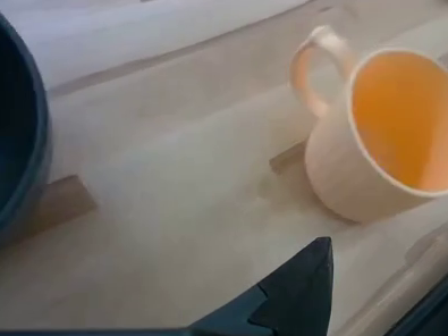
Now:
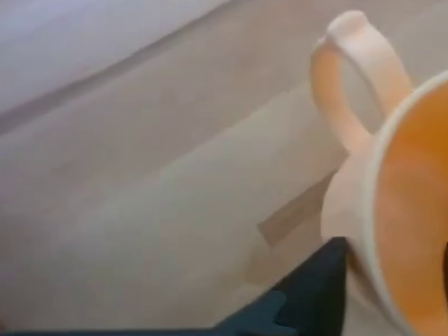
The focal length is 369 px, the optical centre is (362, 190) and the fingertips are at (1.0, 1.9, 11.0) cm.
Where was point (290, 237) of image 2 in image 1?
[290, 171]
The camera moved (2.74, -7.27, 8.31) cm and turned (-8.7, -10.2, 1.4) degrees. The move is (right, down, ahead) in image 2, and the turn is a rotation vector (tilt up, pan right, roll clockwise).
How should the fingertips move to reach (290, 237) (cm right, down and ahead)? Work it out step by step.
In image 1: (290, 171)
Lens distortion: small
Without the rotation = (290, 171) rotated by (8.7, 10.2, -1.4) degrees = (355, 116)
Disparity in y = 116 - 237 = -121 px
Pixels from centre = 116 - 190 = -74 px
Depth = (focal length × move down - pixels from centre × move ahead) / disparity = (369 × (-7.27) - (-74) × 8.31) / (-121) = (-2682.63 - (-614.94)) / (-121) = -2067.69 / (-121) = 17.1 cm
Right of the camera = (x - centre x) × depth / focal length = (290 - 362) × 17.1 / 369 = -3.3 cm
Down from the camera = (y - centre y) × depth / focal length = (237 - 190) × 17.1 / 369 = 2.2 cm
From the fingertips = (right, down, depth) - fingertips = (-3.3, 2.2, 17.1) - (1.0, 1.9, 11.0) = (-4.3, 0.3, 6.1) cm
Would closing now pinch that exact spot? no
